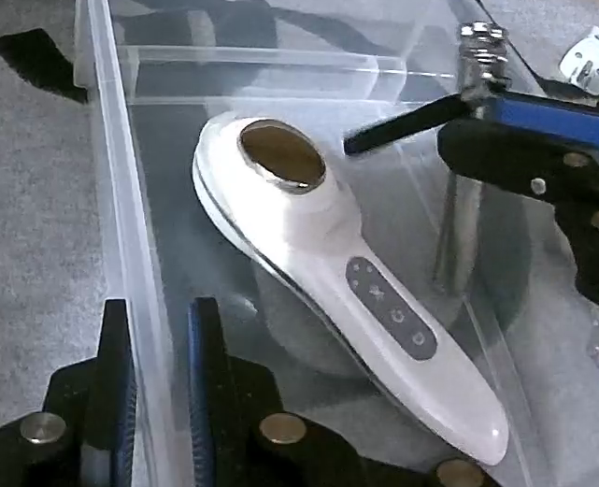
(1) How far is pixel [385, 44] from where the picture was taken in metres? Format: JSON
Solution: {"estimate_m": 0.256}
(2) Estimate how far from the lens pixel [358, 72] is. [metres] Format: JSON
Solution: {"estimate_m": 0.262}
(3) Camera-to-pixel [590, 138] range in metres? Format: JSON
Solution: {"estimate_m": 0.153}
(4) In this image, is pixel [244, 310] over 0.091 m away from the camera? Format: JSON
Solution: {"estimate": true}
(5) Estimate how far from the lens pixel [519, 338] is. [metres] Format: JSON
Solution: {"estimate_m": 0.225}
